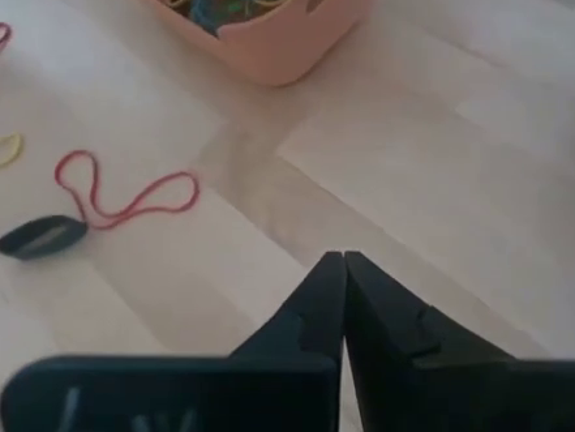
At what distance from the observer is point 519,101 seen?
0.27m

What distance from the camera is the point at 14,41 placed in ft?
1.36

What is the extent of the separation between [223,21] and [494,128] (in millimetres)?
217

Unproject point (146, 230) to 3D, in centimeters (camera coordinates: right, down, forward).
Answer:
(-9.8, 1.0, 29.8)

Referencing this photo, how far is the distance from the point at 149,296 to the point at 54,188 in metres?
0.13

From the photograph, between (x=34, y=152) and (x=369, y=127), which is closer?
(x=369, y=127)

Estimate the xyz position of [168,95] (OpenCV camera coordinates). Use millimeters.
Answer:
(-95, -97, 342)

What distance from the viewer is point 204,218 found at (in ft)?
0.95

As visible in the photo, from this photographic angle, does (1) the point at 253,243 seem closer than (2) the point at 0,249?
Yes

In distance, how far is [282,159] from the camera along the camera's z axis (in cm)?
29.4

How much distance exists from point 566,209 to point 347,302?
0.21m

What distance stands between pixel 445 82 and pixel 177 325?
23.9cm

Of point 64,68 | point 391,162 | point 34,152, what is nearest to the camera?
point 391,162

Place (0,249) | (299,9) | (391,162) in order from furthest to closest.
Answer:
(0,249)
(391,162)
(299,9)

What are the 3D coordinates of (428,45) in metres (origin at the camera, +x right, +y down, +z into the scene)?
(0.102, -0.124, 0.302)

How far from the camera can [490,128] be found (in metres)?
0.27

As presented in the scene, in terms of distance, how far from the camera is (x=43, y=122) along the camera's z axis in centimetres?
36.3

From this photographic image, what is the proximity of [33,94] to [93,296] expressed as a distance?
8.25 inches

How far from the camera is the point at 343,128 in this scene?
0.957 ft

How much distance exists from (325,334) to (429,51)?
288 mm

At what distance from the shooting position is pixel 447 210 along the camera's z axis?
253 mm

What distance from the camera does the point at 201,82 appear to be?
33.9cm

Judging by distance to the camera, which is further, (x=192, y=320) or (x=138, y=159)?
(x=138, y=159)
